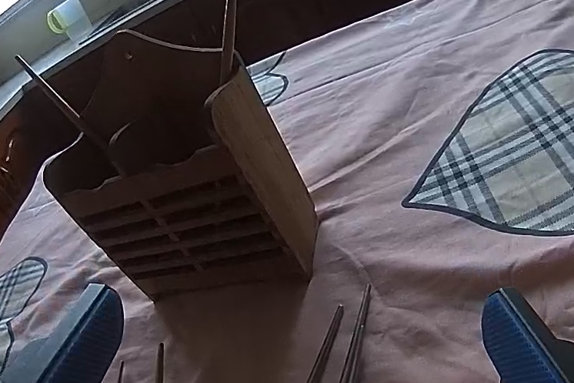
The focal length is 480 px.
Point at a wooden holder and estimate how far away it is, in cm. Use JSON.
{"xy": [205, 203], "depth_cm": 27.9}
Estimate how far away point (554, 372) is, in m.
0.075
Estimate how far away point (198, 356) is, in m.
0.290
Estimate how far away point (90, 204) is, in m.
0.296
